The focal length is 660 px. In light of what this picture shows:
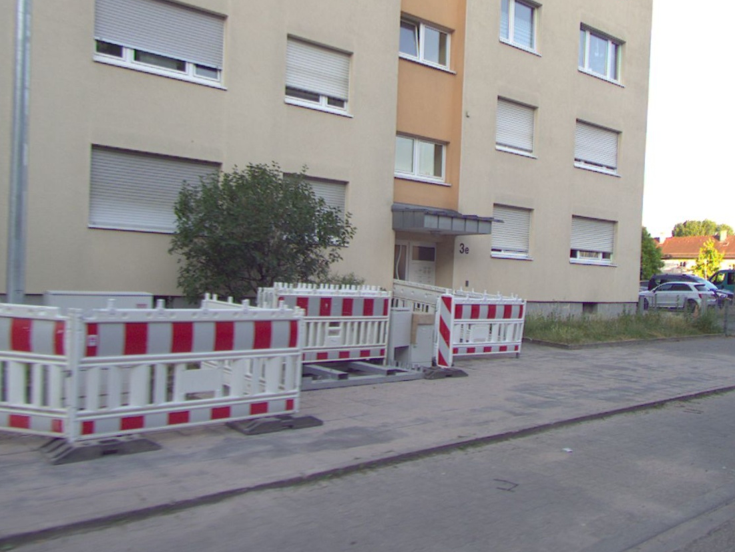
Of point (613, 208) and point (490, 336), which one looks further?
point (613, 208)

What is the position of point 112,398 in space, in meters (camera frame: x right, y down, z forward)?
(-2.88, 1.33, 7.40)

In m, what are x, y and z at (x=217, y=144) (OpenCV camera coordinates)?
(-2.90, -2.44, 12.77)

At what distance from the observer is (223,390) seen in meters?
7.75

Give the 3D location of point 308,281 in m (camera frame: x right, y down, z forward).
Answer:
(-1.26, 0.10, 14.08)

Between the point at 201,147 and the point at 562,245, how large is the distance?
11.3 m

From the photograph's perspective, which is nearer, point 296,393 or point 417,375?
point 296,393

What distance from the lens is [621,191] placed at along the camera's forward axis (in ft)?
69.9

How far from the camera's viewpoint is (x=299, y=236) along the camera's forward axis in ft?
37.4

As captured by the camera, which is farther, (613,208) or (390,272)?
(613,208)

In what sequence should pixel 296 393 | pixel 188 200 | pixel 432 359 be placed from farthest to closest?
pixel 188 200 → pixel 432 359 → pixel 296 393

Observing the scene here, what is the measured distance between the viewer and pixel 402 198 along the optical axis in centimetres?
1608

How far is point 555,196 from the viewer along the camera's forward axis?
62.8 feet

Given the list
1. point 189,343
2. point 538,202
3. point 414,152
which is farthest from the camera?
point 538,202

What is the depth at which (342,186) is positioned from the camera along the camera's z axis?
581 inches

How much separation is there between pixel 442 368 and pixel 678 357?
20.6 feet

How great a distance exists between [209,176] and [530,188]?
31.7 ft

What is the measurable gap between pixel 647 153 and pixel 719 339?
269 inches

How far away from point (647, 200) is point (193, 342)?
20.0 meters

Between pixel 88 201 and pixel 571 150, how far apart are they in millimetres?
13760

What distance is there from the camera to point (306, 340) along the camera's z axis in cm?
640

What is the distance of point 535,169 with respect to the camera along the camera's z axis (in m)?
18.6

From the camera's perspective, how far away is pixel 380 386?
28.2 feet
